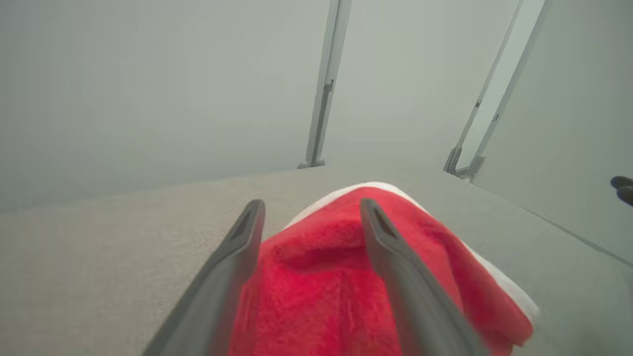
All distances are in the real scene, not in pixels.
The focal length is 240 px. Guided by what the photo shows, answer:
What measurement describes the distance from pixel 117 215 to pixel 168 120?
35.0 cm

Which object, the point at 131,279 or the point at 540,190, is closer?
the point at 131,279

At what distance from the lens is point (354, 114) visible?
866mm

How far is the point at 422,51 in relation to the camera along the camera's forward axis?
34.33 inches

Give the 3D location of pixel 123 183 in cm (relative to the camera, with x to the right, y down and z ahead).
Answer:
(-44.9, -1.5, 55.0)

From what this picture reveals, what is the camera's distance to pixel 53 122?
0.426 metres

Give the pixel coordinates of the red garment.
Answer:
(337, 281)

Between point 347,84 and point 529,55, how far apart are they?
923 mm

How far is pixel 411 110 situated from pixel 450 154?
0.558 meters

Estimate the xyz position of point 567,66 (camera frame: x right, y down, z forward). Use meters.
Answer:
(1.023, -0.506, 0.928)

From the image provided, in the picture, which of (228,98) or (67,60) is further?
(228,98)

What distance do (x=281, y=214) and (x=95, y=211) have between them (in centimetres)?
21.2

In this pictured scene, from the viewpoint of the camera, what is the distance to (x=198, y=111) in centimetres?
56.6

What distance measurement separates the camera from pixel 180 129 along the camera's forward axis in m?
0.564

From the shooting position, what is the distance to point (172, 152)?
1.900 feet

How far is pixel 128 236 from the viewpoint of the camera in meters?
0.240

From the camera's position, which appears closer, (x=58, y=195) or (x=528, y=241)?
(x=528, y=241)

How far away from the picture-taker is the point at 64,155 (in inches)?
18.11
